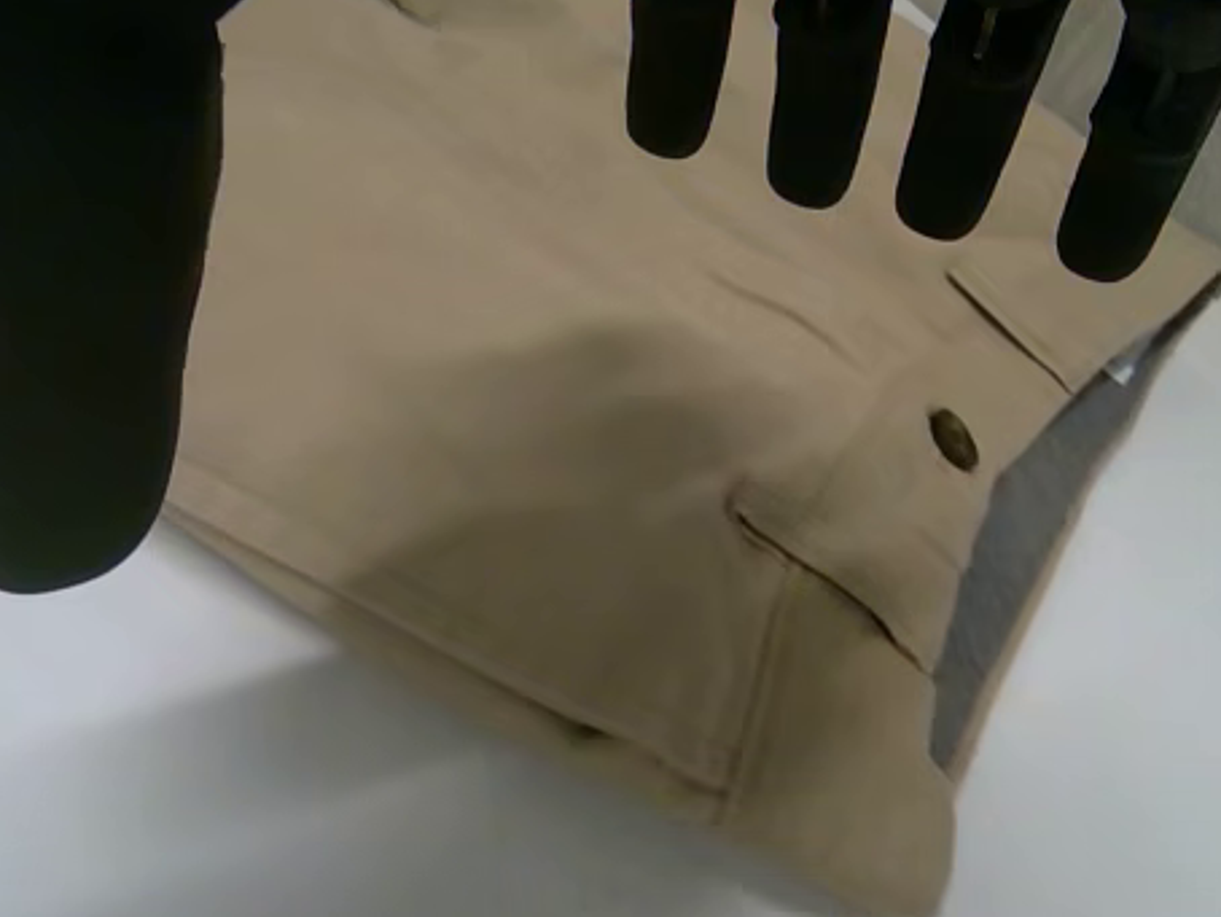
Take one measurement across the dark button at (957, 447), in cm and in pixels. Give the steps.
True size ≈ 1.9 cm
Edges: (938, 409), (969, 472)
Size in the image = sqrt((969 - 938)^2 + (472 - 409)^2) = 70 px
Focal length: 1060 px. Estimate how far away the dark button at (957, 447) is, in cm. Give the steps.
Distance = focal length * true size / size in the image = 1060 * 1.9 / 70 = 28.8 cm
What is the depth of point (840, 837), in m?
0.175
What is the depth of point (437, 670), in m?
0.168
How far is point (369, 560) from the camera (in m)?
0.173
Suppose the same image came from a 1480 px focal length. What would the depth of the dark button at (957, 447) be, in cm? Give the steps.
Distance = focal length * true size / size in the image = 1480 * 1.9 / 70 = 40.2 cm
